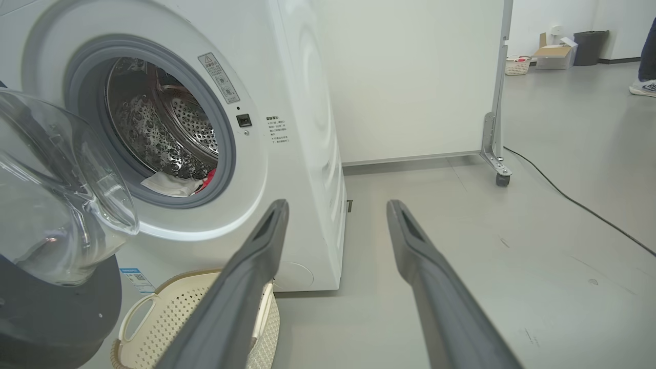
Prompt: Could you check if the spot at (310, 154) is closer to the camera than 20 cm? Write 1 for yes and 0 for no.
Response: 0

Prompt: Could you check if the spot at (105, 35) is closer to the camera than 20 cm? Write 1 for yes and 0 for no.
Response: 0

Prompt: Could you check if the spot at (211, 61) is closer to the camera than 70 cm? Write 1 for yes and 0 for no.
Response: 1

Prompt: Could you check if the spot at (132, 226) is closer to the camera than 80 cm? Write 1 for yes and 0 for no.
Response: 1

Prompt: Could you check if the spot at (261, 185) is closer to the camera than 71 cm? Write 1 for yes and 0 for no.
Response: 1

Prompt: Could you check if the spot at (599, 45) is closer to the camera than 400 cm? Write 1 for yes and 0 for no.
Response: 1

